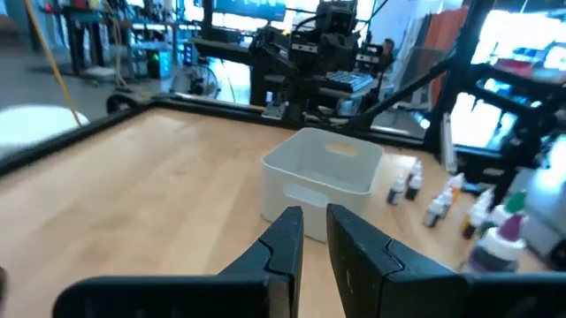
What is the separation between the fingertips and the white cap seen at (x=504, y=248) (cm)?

22.6

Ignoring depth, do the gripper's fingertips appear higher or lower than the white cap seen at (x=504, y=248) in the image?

higher

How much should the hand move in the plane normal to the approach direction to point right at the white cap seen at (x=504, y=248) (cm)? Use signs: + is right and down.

17.6, 9.6

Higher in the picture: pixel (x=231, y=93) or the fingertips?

pixel (x=231, y=93)

